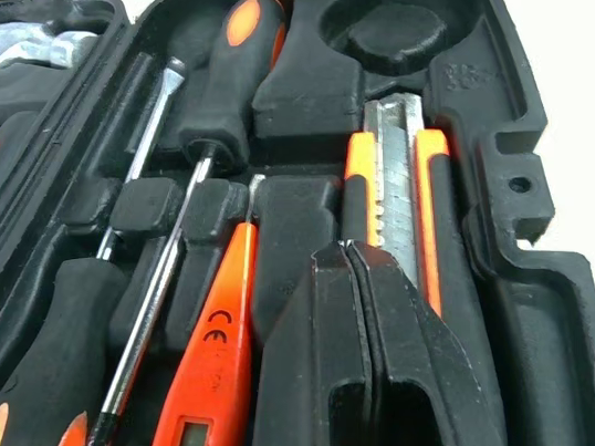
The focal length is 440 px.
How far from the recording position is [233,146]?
14.5cm

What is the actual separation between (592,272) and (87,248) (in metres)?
0.132

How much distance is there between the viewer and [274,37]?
0.173m

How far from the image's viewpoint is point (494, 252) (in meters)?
0.094

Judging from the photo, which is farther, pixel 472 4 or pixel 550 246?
pixel 472 4

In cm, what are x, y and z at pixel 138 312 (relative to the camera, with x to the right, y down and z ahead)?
(-4.1, 2.3, 11.4)

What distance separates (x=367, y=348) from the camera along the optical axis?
0.061 metres

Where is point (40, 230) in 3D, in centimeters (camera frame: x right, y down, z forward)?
(-7.7, 0.2, 13.2)

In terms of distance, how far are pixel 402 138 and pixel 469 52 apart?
0.041 meters

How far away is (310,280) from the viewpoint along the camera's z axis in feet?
0.258

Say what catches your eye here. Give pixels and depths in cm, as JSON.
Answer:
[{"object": "utility knife", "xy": [397, 188], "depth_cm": 11.9}, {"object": "tester pen", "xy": [214, 371], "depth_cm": 9.6}]

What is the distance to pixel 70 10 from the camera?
8.23 inches

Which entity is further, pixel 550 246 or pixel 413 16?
pixel 413 16

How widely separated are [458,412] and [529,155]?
0.246 ft

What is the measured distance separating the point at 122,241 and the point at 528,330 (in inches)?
4.32

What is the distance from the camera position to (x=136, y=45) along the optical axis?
0.596 ft

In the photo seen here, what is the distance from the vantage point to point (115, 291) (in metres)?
0.120
